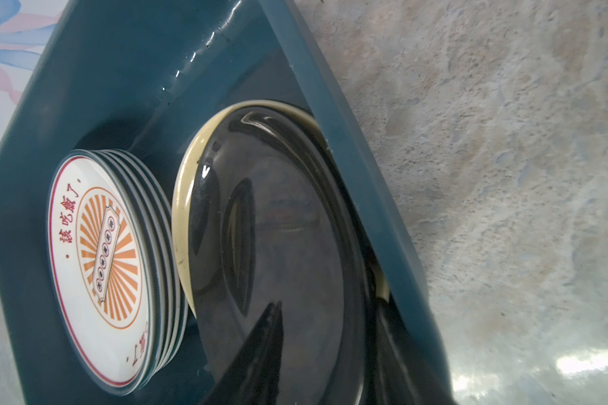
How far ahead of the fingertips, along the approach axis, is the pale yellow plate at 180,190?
About 6.6 cm.
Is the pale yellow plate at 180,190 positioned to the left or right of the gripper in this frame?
Left.
